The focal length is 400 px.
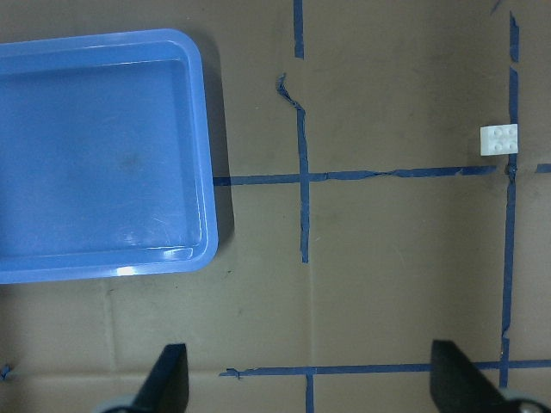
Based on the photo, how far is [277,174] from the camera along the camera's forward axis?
18.37 inches

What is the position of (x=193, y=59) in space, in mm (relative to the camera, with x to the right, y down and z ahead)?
(-89, -155, 422)

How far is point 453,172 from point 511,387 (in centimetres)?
28.0

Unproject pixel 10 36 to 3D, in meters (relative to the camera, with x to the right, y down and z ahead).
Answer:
(-0.307, -0.196, 0.458)

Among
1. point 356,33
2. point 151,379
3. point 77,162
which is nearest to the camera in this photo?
point 151,379

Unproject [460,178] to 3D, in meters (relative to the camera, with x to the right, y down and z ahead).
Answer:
(0.210, -0.032, 0.461)

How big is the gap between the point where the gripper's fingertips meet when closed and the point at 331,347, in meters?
0.355

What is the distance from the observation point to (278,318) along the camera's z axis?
48.9 cm

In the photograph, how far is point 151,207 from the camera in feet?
1.564

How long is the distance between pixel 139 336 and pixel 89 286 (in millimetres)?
88

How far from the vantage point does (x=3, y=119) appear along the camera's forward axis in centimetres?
46.9

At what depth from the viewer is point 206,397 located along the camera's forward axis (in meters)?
0.506

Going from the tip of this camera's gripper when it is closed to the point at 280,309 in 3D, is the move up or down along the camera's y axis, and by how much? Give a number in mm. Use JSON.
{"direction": "down", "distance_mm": 68}

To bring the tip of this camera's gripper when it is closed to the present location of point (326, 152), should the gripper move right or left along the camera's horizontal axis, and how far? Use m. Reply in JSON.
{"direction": "right", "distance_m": 0.045}

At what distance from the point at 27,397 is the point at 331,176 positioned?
0.482m

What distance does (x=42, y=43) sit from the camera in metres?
0.425

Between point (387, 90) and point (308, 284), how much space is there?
24.2cm

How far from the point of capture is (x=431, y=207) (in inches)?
18.35

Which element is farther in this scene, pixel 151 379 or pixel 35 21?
pixel 35 21

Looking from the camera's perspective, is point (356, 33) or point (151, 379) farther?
point (356, 33)

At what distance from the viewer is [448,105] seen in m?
0.451

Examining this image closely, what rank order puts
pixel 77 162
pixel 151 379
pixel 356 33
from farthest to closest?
pixel 77 162, pixel 356 33, pixel 151 379

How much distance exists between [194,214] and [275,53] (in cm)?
20.7

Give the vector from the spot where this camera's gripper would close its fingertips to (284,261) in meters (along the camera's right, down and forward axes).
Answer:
(-0.003, 0.008, 0.319)

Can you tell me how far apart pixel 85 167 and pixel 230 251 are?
7.78 inches

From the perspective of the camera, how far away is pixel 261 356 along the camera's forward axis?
496mm

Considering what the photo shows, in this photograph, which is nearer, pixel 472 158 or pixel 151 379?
pixel 151 379
